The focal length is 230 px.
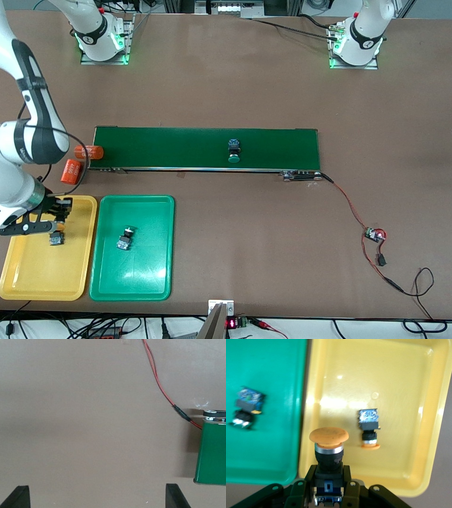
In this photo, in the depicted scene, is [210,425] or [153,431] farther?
[153,431]

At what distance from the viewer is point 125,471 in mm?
625

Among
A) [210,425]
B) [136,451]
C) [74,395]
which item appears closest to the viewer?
[210,425]

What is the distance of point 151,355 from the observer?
0.546 meters

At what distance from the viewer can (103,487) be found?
63.5 centimetres

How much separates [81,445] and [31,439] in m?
0.127

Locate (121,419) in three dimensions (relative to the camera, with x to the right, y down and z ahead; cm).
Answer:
(2.0, -1.1, 58.7)

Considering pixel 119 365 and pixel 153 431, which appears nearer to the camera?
pixel 119 365

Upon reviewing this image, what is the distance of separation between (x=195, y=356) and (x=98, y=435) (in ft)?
1.020

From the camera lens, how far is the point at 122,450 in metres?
0.608

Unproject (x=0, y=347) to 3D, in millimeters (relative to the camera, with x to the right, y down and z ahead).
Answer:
(-268, -182, 531)

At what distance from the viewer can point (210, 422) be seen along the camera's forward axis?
1.724ft

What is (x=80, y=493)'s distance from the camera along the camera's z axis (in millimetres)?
637

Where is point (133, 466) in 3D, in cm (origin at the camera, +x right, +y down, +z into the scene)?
(5.6, 11.4, 62.2)

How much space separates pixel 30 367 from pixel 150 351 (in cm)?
29.3

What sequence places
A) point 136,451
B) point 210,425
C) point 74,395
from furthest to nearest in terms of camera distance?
point 136,451, point 74,395, point 210,425

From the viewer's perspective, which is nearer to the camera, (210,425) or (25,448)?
(210,425)

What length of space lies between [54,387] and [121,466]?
0.880 feet

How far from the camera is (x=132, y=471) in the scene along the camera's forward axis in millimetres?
625

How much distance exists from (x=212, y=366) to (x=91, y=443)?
0.360 m

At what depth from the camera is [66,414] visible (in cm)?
57.9

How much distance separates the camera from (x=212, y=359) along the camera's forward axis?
1.813 feet

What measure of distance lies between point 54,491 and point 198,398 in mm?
448
